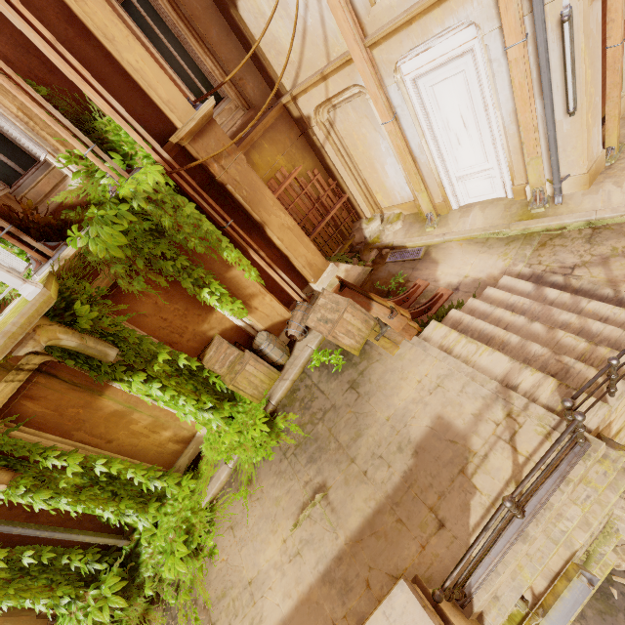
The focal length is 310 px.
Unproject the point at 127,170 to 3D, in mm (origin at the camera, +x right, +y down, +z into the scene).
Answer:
(-2998, -2302, 5062)

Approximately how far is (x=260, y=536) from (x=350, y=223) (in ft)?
27.9

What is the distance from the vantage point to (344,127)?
324 inches

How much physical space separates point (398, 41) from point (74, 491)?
10167mm

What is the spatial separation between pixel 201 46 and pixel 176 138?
3547 millimetres

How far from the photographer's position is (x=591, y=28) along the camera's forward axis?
4969mm

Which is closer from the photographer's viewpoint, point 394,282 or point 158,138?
point 158,138

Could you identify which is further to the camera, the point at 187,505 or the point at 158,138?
the point at 187,505

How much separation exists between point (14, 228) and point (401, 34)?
23.8ft

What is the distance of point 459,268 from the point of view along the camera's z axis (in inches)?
299

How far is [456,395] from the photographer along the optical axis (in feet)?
15.7

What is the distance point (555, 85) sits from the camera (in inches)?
217

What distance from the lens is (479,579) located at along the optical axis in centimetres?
346

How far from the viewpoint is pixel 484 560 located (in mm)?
3357

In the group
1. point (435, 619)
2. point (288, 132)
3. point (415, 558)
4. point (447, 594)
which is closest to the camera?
point (435, 619)

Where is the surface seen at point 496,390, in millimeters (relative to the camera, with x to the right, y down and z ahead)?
(2651, 1118, 4500)

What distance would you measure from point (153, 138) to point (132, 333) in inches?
134

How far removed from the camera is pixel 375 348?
6.18 m

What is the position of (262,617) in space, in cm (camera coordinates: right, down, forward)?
(-73, 446, 457)

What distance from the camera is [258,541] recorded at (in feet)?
17.3

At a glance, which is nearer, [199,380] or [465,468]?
[465,468]

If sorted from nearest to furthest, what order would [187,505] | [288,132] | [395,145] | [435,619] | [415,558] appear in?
[435,619] < [415,558] < [187,505] < [395,145] < [288,132]

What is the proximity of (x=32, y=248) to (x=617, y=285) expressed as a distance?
380 inches
